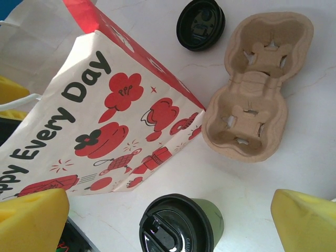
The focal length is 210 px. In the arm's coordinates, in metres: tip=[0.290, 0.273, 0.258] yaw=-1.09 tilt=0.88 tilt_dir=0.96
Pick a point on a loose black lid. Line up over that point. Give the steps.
Loose black lid: at (201, 24)
Going straight down, the gripper lands at: (250, 190)
Offset right in the picture: about -0.054 m
Offset up in the picture: about 0.299 m
Picture right, in the arm's axes = (cos(yaw), sin(yaw)) = (cos(-1.09), sin(-1.09)) = (0.462, -0.887)
Picture up, in the arm's axes = (-sin(yaw), cos(yaw)) = (0.887, 0.462)
Move = offset right * picture right + offset up * picture up = -0.054 * (0.462, -0.887) + 0.299 * (0.887, 0.462) = (0.240, 0.186) m
New position = tip + move = (0.290, 0.273) + (0.240, 0.186) = (0.530, 0.459) m
Distance to move = sqrt(0.240^2 + 0.186^2) = 0.304 m
Lined up before moving (within 0.02 m)? 0.304 >= 0.02, so no
